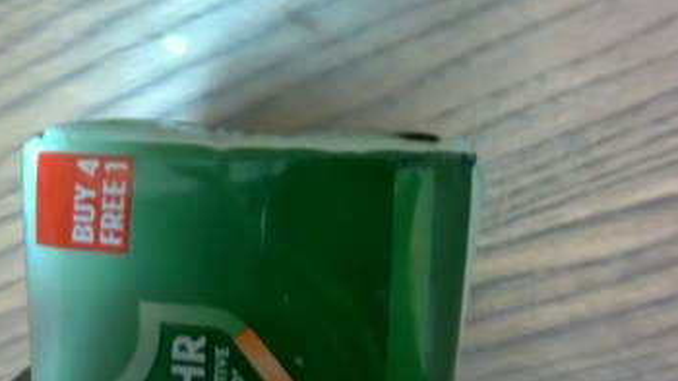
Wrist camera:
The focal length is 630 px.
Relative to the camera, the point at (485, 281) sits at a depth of 0.188 m.
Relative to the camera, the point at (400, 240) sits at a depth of 0.073 m.
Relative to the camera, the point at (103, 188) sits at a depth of 0.071 m.
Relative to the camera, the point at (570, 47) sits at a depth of 0.178 m.
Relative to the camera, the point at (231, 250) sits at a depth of 0.072 m.
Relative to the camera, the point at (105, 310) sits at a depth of 0.072 m.
